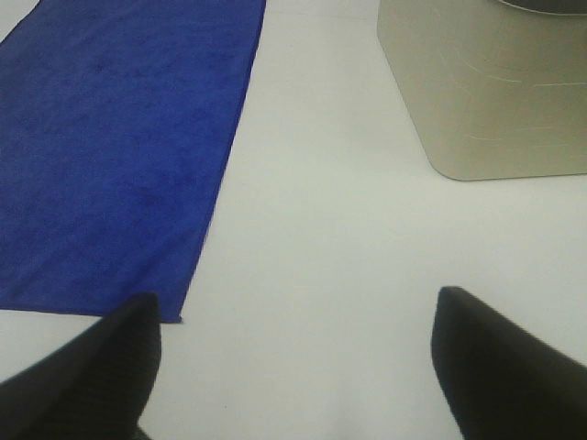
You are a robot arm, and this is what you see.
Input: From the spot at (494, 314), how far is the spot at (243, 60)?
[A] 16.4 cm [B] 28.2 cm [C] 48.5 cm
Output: [C] 48.5 cm
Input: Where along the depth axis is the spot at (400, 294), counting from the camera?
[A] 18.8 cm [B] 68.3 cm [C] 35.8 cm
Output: [C] 35.8 cm
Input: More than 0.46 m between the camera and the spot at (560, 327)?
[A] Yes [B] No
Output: [B] No
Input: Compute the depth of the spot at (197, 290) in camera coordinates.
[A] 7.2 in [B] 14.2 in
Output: [B] 14.2 in
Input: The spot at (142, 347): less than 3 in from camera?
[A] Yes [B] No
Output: [B] No
